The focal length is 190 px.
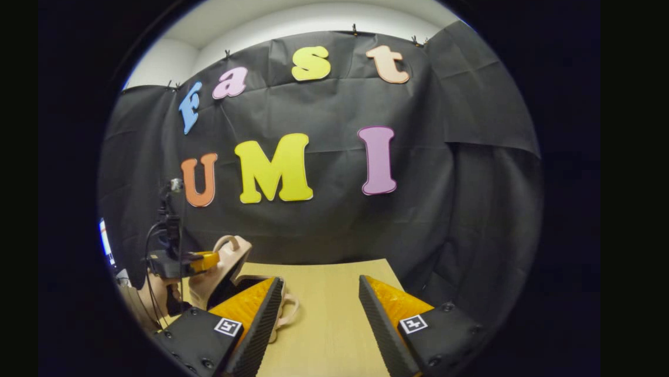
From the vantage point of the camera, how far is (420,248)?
2.917 feet

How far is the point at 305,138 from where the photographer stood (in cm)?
77.3

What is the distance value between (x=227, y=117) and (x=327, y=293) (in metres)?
1.000

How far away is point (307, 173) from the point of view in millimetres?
796

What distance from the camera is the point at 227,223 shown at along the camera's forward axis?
0.823 m

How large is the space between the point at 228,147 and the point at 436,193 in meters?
1.013

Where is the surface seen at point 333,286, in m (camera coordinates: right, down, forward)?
(0.002, 0.458, 0.707)

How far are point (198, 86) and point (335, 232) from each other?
1.193 meters

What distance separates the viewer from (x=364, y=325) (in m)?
0.465

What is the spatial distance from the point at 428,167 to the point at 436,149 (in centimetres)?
11.1

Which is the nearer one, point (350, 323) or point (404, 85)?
point (350, 323)

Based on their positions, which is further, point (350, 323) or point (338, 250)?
point (338, 250)

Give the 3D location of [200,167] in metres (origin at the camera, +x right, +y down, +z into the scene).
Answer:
(-0.668, -0.145, 0.796)

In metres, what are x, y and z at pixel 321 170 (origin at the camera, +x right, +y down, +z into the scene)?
(-0.051, -0.084, 0.798)

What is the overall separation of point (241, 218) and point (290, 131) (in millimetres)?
506

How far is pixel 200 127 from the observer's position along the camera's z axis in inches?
30.05

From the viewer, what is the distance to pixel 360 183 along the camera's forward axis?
813 millimetres

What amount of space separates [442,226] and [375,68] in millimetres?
943

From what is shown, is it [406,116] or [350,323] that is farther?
[406,116]

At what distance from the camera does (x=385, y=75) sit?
748mm

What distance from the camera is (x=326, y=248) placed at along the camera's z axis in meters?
0.852
